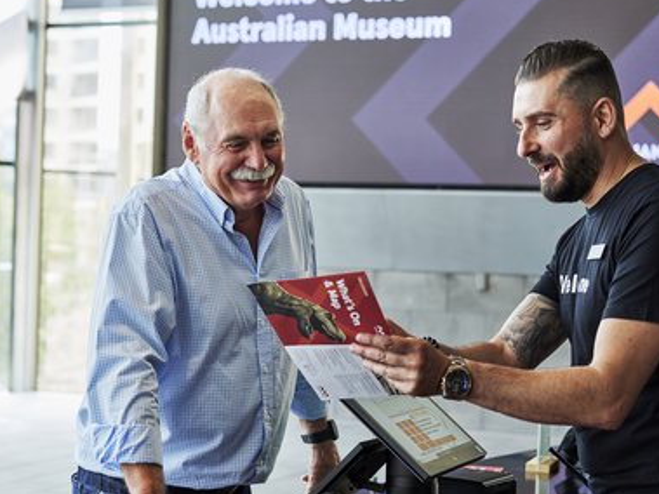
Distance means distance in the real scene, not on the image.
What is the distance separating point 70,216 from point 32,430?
2646 mm

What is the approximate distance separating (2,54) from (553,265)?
8.94 metres

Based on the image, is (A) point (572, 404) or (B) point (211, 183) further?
(B) point (211, 183)

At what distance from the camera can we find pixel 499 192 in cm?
840

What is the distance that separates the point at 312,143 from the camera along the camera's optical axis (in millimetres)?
8862

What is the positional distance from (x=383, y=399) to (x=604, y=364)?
59cm

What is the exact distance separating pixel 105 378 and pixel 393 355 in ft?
2.08

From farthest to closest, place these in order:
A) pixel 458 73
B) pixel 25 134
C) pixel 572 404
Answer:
pixel 25 134
pixel 458 73
pixel 572 404

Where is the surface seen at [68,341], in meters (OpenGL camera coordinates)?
(-2.28, -0.83, -11.32)

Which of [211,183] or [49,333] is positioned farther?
[49,333]

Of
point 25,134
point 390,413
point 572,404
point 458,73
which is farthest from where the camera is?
point 25,134

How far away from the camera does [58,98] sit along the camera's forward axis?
1124 centimetres

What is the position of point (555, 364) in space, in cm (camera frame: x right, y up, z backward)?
(151, -79, -857)

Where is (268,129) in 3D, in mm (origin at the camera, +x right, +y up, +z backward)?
(-126, 242, -2669)

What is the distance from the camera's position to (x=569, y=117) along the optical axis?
2305mm

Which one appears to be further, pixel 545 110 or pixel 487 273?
pixel 487 273

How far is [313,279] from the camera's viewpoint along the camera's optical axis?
216 cm

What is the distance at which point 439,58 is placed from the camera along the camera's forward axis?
8.53 m

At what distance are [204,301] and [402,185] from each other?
20.0 feet

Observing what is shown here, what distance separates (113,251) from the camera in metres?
2.58

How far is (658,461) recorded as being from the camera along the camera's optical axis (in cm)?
217

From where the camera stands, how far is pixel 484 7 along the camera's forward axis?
8.42 m

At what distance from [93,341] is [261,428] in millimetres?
409
